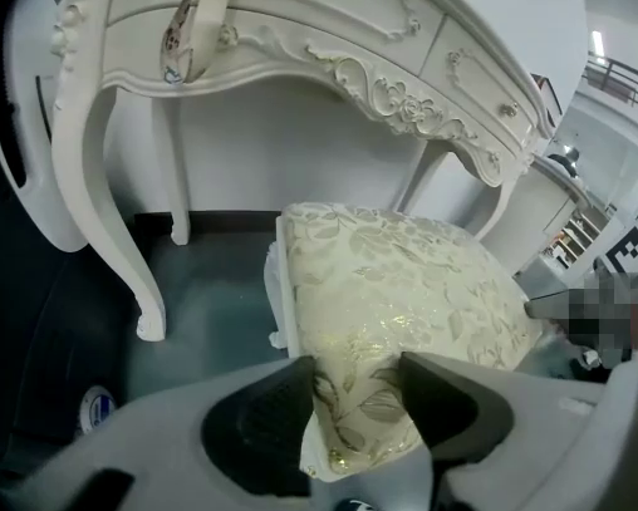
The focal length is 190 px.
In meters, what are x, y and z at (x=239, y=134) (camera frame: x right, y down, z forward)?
(-0.258, -0.375, 0.535)

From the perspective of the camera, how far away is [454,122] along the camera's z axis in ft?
0.78

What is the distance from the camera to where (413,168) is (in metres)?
0.74

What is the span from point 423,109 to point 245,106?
503 millimetres

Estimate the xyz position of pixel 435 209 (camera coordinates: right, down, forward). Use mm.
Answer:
(675, -287, 972)

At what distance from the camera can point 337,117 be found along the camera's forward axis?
1.823ft

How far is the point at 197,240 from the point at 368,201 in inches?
29.20

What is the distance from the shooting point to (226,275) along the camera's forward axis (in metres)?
0.62

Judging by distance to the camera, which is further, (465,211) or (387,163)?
(465,211)

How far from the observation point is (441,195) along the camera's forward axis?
89.8 cm

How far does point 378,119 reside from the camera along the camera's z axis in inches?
9.22

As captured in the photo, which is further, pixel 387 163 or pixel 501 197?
pixel 387 163

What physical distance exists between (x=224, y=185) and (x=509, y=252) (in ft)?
4.53

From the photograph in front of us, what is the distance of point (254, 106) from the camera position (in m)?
0.48

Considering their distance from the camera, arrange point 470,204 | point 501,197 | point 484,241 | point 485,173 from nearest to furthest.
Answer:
point 485,173 < point 501,197 < point 484,241 < point 470,204

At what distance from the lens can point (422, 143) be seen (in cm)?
65.3

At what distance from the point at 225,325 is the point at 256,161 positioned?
52.4cm

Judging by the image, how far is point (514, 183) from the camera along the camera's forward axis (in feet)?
1.20

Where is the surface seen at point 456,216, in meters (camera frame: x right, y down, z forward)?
(0.926, -0.284, 1.073)

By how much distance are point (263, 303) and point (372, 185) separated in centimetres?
64.3

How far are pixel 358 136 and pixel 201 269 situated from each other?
28.11 inches

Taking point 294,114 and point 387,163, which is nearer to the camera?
point 294,114

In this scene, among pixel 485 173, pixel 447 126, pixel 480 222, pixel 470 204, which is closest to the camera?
pixel 447 126
